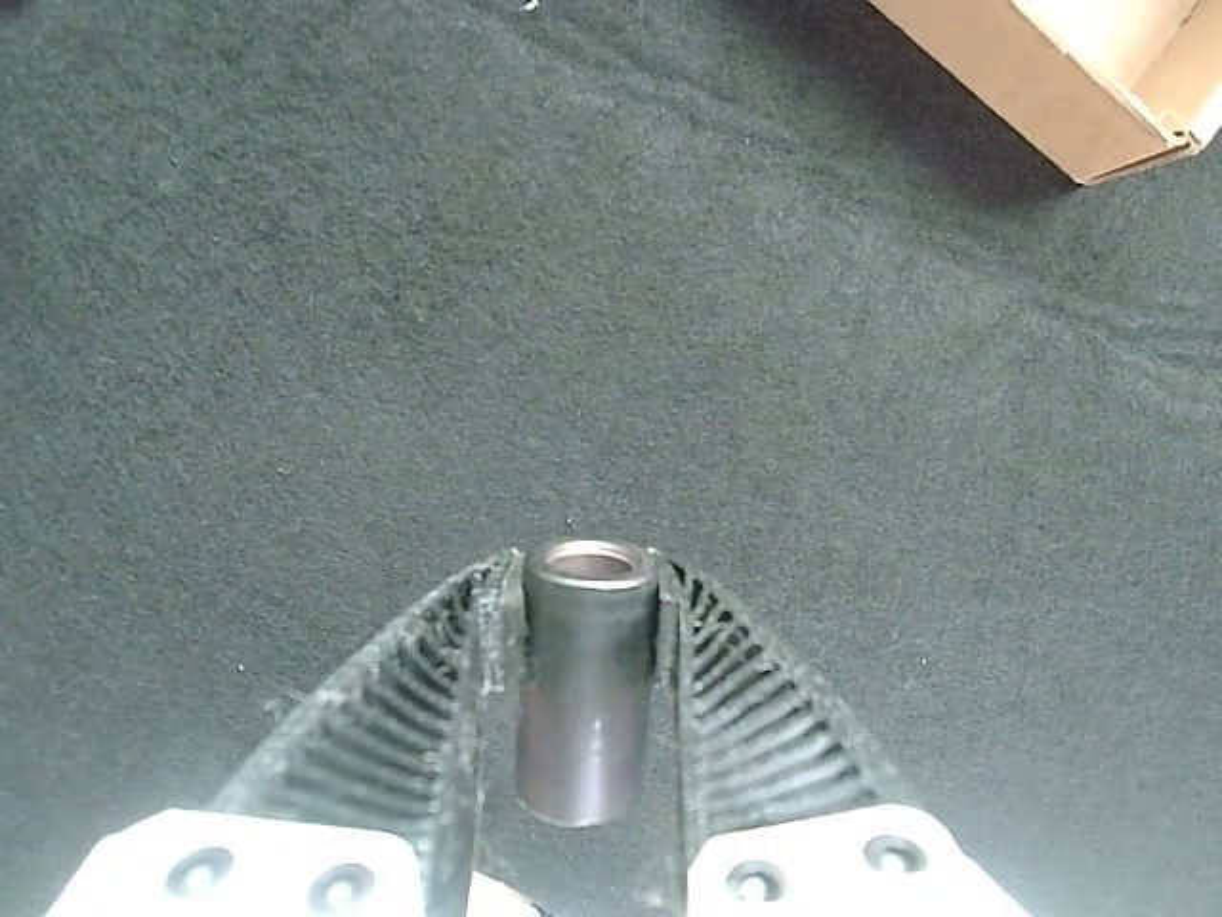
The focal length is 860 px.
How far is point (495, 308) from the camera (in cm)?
23.1
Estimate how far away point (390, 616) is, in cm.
22.7
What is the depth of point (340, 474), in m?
0.23
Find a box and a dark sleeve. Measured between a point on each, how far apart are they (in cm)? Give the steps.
Box: at (1070, 79), depth ≈ 21.4 cm
Dark sleeve: at (587, 690), depth ≈ 12.7 cm
Difference across the image ≈ 17.2 cm
Depth difference = 21.4 − 12.7 = 8.7 cm
Total distance = √(difference across the image² + depth difference²) = √(17.2² + 8.7²) = 19.3 cm
